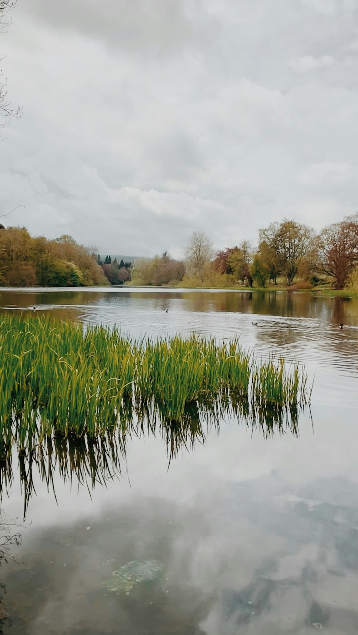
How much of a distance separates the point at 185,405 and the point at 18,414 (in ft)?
8.20

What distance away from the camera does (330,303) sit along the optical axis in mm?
35875

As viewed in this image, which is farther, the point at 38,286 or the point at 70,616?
the point at 38,286

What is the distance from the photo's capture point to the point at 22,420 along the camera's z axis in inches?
182

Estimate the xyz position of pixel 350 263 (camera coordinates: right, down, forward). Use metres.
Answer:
(21.46, -6.76, 55.53)

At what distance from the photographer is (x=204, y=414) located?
6586mm

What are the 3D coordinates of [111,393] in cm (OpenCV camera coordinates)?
(-88, 98, 578)

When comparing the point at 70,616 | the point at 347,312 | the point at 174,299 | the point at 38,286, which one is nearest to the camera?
the point at 70,616

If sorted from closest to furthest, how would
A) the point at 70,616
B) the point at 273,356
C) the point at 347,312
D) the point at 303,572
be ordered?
the point at 70,616 < the point at 303,572 < the point at 273,356 < the point at 347,312

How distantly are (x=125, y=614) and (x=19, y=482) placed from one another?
1979mm

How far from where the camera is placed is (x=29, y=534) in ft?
10.3

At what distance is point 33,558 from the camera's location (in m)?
2.85

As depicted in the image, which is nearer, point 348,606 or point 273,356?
point 348,606

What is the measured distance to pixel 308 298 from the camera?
44.4 m

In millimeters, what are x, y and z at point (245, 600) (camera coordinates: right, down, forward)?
(380, 1614, 2539)

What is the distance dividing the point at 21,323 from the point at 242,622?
358 inches

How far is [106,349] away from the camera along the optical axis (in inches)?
318

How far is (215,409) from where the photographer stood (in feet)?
22.6

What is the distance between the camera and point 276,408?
6961 mm

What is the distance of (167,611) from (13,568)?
1.01 meters

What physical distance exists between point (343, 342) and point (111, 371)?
10007mm

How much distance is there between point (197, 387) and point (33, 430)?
9.67 ft

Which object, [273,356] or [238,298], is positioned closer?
[273,356]
